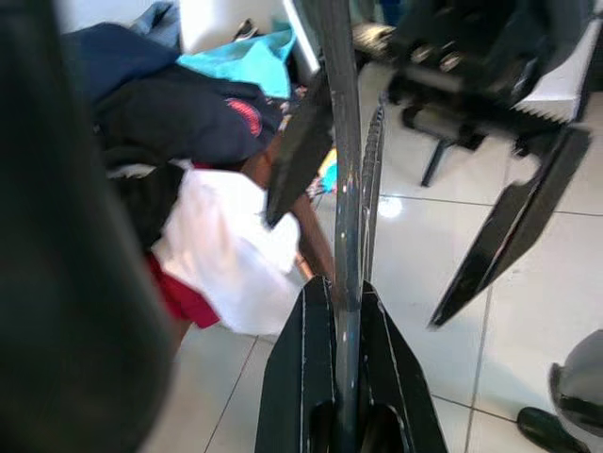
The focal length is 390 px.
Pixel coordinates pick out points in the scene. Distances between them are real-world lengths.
Q: What's the straight distance from the spot at pixel [546, 206] over to the spot at pixel [570, 148]? Tell me briefly.
A: approx 2.1cm
Q: What's the straight distance from the spot at pixel [174, 165] over to the spot at pixel [225, 24]? Tell me briefly.
A: approx 56.8cm
Q: What's the straight distance from the spot at pixel [249, 186] over to the spot at pixel [285, 144]? Tell me briefly.
A: approx 31.7cm
Q: Tell me the distance from the viewpoint to the spot at pixel [285, 144]. Tell me briefly.
A: About 14.4cm.
